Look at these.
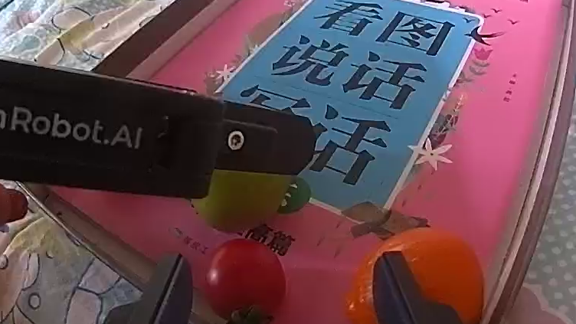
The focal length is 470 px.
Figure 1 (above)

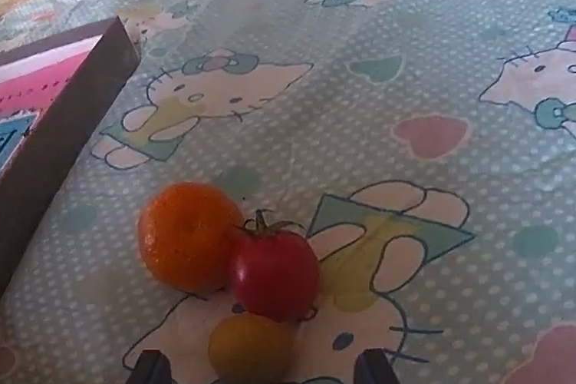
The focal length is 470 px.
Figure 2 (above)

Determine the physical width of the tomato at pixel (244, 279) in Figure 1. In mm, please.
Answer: 26 millimeters
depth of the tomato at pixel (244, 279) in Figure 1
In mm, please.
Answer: 147 millimeters
